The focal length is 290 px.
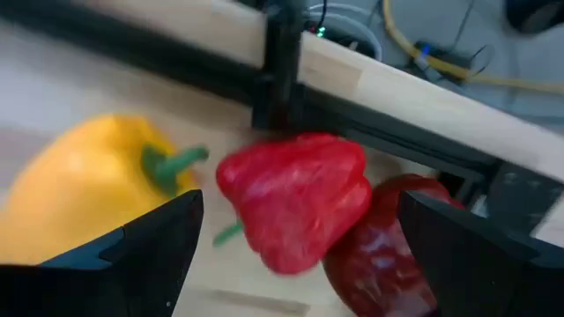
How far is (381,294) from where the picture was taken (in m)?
0.161

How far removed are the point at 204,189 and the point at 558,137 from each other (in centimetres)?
26.0

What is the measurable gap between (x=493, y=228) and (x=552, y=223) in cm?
23.2

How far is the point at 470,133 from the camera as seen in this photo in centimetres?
19.3

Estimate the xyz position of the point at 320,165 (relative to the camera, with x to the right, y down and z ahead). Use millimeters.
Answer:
(20, 3, 140)

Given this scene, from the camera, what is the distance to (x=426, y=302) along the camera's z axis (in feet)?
0.538

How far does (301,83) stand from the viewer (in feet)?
0.454

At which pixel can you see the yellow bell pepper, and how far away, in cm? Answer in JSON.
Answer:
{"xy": [84, 198], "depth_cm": 12.3}

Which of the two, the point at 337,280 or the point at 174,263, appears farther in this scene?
the point at 337,280

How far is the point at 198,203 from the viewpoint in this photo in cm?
10.3

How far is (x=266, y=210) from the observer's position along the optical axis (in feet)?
0.439

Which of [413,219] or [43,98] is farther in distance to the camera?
[43,98]

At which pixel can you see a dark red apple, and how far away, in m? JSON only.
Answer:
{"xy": [387, 251], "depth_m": 0.162}

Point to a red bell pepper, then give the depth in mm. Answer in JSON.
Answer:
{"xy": [295, 207], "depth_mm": 136}

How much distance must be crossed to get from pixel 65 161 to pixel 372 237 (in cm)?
15.6

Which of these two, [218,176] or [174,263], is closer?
[174,263]

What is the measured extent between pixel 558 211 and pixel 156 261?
0.298 meters

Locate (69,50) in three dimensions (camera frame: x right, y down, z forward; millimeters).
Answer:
(-105, -54, 143)

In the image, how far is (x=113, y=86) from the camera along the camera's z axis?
152 mm

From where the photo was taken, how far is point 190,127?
0.166 m
